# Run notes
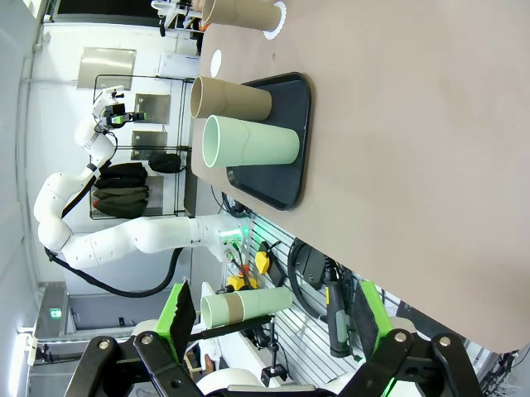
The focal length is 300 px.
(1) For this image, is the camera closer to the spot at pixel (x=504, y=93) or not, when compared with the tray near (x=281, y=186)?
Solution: yes
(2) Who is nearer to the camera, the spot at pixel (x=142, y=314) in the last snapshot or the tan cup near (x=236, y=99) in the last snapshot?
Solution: tan cup near (x=236, y=99) in the last snapshot
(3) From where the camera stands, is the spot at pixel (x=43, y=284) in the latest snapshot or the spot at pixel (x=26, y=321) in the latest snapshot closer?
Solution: spot at pixel (x=26, y=321) in the latest snapshot
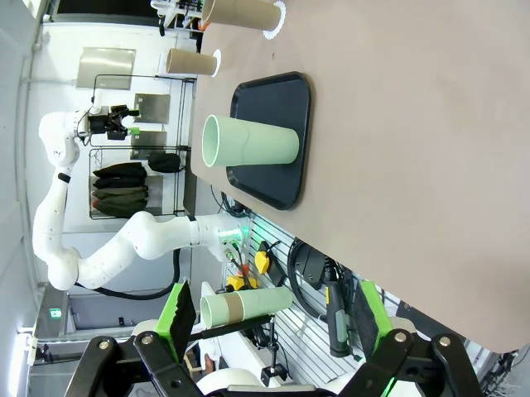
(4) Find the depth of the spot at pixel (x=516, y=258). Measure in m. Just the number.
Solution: 0.22
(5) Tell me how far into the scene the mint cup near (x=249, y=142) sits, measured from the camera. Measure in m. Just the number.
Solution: 0.47
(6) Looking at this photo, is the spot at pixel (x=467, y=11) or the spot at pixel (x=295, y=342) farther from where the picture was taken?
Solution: spot at pixel (x=295, y=342)
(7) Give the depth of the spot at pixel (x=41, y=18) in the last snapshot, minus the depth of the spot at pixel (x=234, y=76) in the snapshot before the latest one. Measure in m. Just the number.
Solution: 1.77
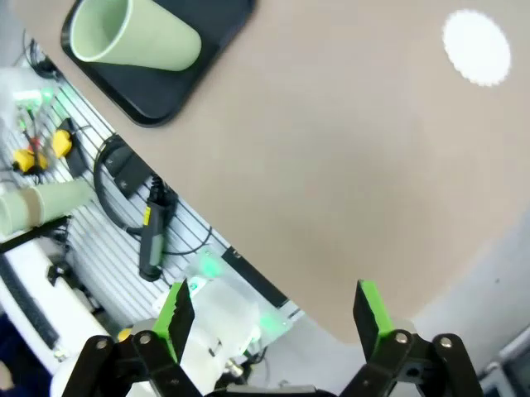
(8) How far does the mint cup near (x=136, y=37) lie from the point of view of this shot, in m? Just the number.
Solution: 0.23
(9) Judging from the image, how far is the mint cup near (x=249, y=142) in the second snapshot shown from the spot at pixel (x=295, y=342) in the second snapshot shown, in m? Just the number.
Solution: 0.61
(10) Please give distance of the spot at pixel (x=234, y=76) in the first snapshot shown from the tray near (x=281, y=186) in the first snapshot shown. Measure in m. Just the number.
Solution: 0.40
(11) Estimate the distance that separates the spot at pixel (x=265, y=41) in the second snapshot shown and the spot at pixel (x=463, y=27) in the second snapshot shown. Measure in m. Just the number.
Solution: 0.48
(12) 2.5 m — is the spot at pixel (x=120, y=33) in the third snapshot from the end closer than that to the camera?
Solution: no
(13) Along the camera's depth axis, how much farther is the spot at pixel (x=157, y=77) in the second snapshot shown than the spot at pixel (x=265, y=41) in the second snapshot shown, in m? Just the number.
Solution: 3.22
